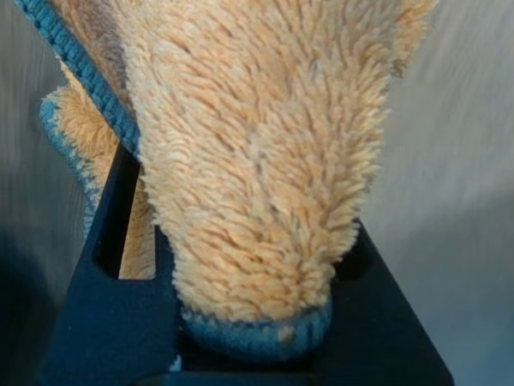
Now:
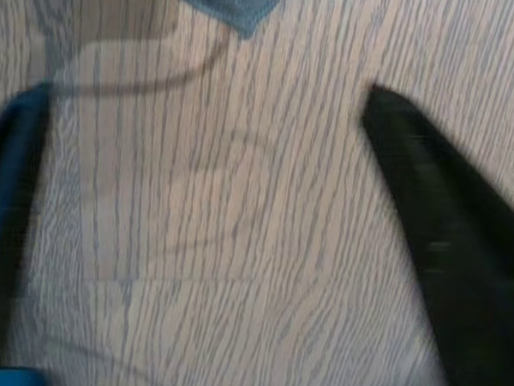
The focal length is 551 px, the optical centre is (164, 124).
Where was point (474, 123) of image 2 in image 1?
out of view
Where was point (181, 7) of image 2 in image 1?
out of view
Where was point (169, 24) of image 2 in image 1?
out of view
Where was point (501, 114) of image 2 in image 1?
out of view
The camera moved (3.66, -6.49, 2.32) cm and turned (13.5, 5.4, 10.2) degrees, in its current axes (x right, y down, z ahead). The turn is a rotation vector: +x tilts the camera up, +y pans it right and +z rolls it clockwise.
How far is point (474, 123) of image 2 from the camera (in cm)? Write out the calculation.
In image 1: out of view, so can't triangulate
Depth by eye ≈ 33.1 cm
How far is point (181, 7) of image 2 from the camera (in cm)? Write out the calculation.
In image 1: out of view, so can't triangulate
Depth by eye ≈ 28.7 cm
